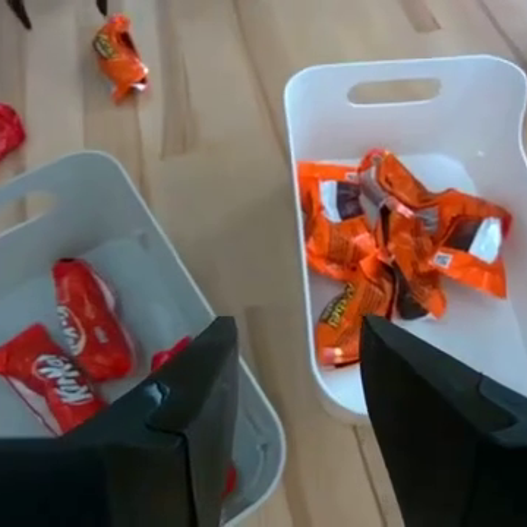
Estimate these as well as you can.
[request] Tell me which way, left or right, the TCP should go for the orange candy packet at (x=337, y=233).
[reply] right
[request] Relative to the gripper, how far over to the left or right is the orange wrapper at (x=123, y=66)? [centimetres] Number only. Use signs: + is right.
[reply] -12.1
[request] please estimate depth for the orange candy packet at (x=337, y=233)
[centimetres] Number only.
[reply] 27.9
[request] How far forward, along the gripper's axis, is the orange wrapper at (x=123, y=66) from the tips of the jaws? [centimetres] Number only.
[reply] 30.1
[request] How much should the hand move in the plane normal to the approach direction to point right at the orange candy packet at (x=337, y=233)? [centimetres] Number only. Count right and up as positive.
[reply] [3.1, -2.8]
